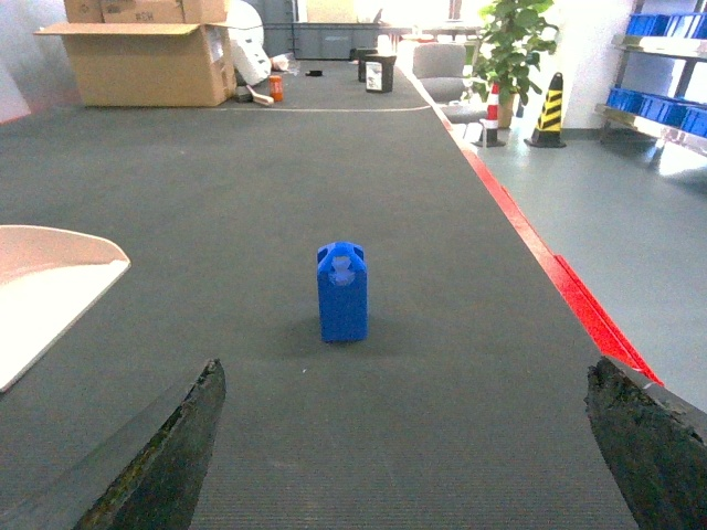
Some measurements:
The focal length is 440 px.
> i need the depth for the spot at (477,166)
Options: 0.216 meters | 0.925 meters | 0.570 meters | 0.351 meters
0.925 meters
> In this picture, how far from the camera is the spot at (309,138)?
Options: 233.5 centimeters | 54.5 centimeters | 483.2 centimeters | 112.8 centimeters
112.8 centimeters
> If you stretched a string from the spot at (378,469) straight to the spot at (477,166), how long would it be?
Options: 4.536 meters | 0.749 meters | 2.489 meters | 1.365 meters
0.749 meters
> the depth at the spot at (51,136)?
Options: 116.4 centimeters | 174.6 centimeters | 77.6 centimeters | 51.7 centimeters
116.4 centimeters
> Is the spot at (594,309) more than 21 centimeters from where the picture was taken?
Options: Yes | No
Yes
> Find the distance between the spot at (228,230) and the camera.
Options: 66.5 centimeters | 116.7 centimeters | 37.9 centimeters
66.5 centimeters
